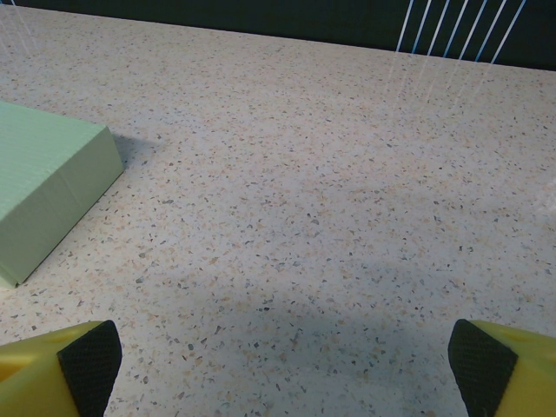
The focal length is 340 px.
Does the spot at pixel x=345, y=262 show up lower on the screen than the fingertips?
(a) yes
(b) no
b

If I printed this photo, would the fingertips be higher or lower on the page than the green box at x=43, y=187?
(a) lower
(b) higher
a

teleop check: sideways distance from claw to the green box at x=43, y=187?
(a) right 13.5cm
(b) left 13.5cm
b

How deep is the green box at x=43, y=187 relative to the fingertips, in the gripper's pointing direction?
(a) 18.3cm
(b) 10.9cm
b

